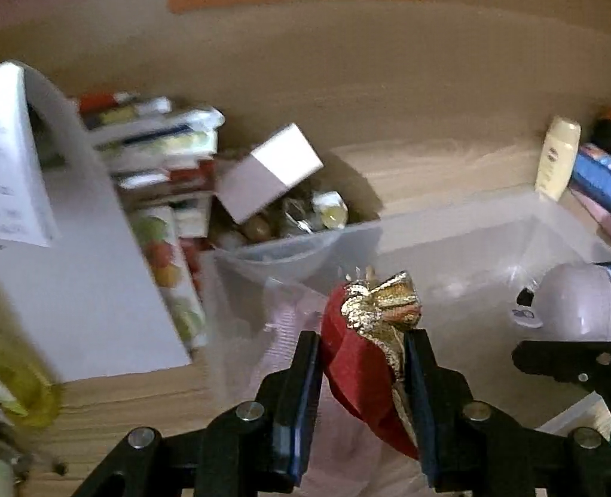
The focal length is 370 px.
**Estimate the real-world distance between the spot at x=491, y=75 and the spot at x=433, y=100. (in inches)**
around 2.8 inches

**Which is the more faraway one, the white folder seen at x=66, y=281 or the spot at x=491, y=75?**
the spot at x=491, y=75

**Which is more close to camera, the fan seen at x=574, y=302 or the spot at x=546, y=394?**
the fan seen at x=574, y=302

